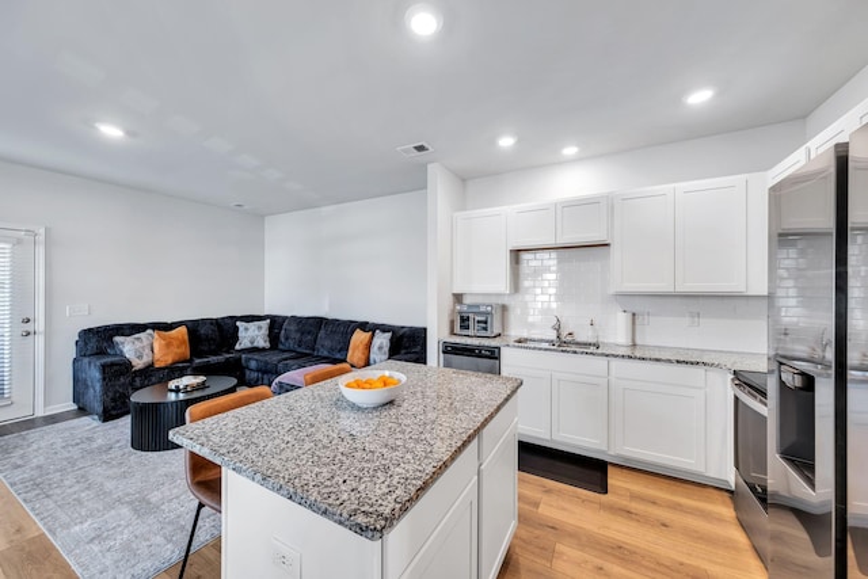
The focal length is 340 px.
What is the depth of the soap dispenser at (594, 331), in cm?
320.8
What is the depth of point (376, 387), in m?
1.441
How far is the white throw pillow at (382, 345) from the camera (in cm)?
397.5
